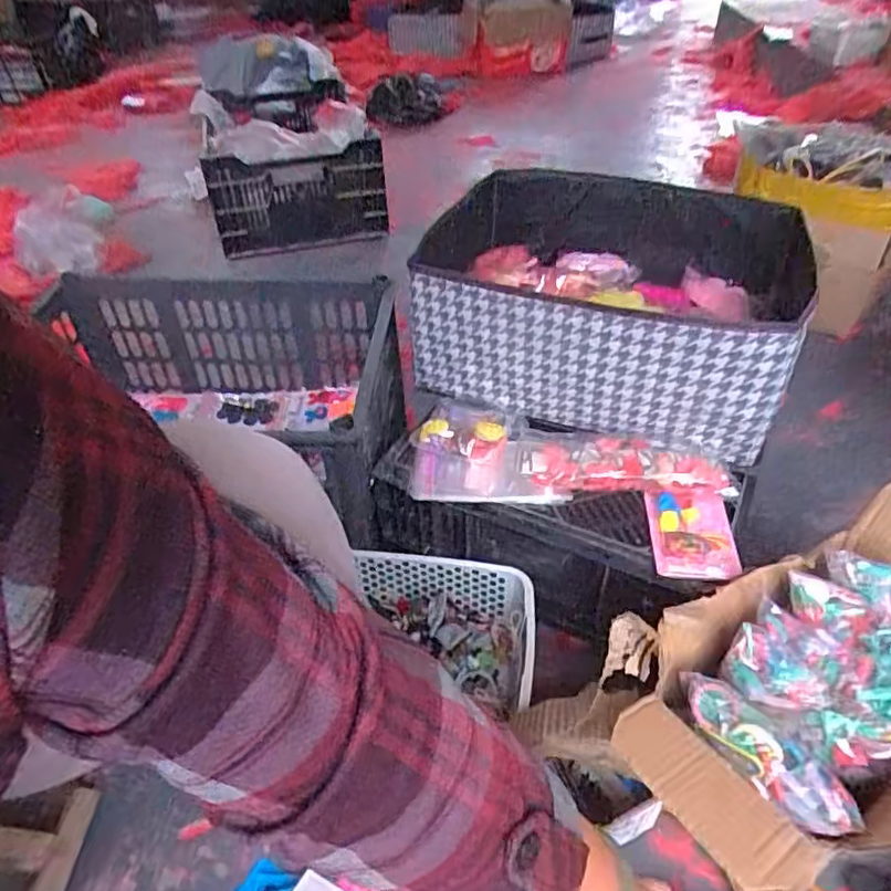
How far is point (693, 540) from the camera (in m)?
0.622
